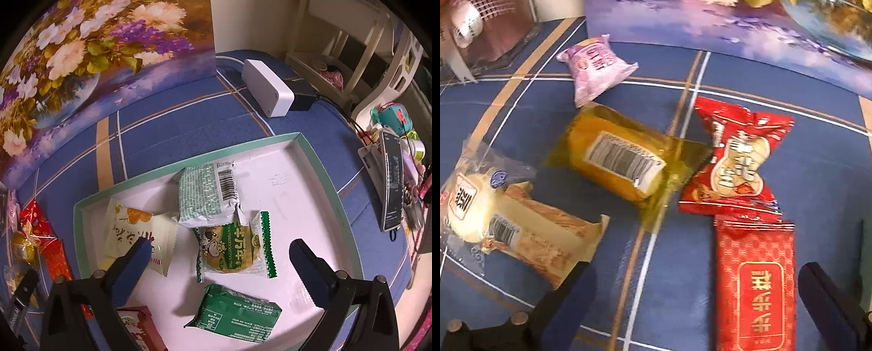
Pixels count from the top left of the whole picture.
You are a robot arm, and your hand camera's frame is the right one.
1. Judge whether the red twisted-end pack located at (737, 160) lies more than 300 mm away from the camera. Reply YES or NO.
NO
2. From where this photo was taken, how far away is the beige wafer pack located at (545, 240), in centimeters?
~14.2 cm
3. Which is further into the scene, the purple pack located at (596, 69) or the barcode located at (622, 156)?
The purple pack
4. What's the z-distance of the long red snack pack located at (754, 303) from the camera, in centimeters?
~14.0 cm
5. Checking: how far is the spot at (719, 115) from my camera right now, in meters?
~0.164 m
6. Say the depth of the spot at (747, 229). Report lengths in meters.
~0.166 m
